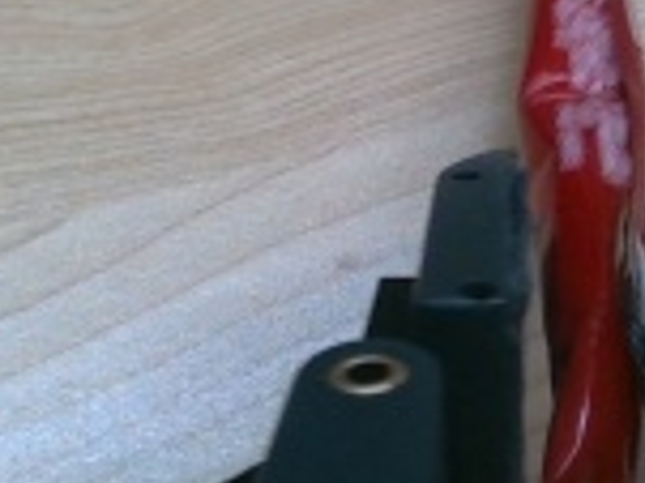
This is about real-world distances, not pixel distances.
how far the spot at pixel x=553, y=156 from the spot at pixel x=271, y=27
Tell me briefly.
Somewhere around 7.4 centimeters.
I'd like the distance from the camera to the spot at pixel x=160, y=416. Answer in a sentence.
Its depth is about 13.2 centimeters.
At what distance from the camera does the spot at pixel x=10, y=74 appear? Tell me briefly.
16.1 centimeters, roughly.
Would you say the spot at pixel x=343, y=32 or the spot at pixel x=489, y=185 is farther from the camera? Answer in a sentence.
The spot at pixel x=343, y=32 is the more distant one.
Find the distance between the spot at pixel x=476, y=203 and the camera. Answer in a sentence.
It's about 9.2 centimeters away.
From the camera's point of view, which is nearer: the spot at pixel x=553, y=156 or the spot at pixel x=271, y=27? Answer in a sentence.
The spot at pixel x=553, y=156 is in front.
